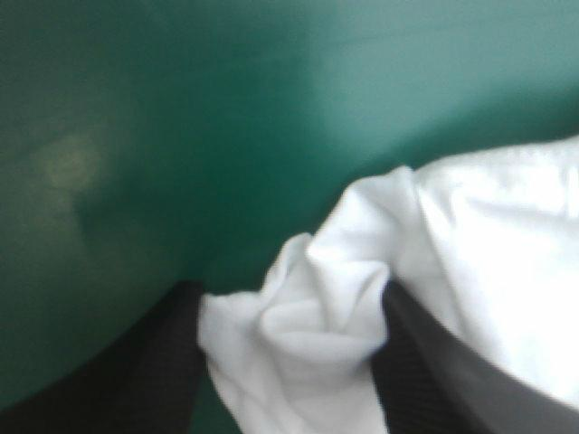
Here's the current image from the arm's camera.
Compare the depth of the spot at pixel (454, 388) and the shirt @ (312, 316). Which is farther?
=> shirt @ (312, 316)
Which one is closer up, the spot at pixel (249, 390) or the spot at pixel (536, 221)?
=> spot at pixel (536, 221)
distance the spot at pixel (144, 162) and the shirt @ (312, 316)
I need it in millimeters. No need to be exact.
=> 57
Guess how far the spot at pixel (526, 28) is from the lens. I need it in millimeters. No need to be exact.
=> 93
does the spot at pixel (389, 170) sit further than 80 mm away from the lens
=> Yes
